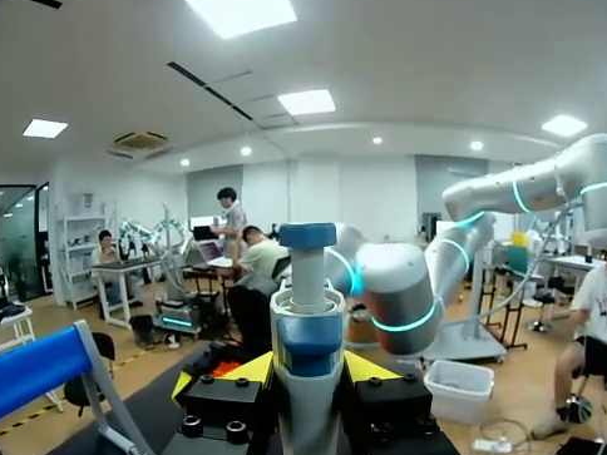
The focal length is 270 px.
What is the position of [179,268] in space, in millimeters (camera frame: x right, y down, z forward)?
(-1433, 454, 2829)

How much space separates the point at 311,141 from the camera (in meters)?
4.42

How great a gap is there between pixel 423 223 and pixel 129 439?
215.27 inches

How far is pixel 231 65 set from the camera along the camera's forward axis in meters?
2.07

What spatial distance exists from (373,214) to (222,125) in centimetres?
328.0

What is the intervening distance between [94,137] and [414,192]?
227.18 inches

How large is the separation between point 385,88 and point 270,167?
3.51m

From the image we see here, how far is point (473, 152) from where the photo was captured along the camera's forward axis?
14.338 feet

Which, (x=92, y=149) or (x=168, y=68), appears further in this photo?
(x=92, y=149)

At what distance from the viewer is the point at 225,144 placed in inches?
166.31

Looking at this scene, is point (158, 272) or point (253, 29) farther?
point (158, 272)

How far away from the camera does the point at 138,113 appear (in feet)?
8.60

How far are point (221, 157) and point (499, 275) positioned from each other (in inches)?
196.74

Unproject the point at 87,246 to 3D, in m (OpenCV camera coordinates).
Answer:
(-3.614, 0.203, 3.366)

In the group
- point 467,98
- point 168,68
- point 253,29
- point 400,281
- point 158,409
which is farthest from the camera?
point 467,98

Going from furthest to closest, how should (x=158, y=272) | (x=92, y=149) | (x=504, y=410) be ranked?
(x=158, y=272) → (x=92, y=149) → (x=504, y=410)

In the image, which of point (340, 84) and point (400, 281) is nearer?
point (400, 281)

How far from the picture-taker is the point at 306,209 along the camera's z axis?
532.9 cm

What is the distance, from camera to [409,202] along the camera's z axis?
5.09 meters

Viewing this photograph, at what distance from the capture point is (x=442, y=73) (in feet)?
6.77

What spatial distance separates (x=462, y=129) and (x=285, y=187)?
3656mm

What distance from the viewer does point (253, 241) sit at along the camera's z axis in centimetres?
249.4

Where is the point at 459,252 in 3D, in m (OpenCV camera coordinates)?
(0.307, 0.043, 0.459)
